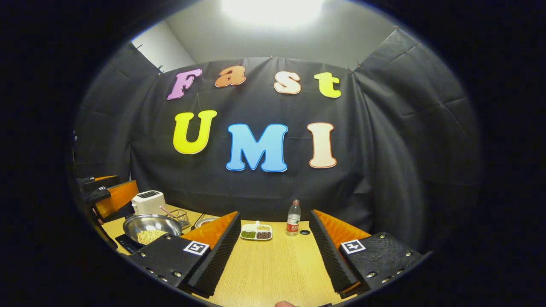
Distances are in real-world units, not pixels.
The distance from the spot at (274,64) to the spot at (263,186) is 97.7 centimetres.
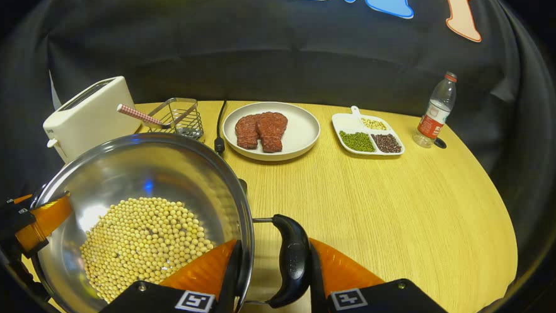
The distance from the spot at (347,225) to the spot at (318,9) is 53.8 centimetres.
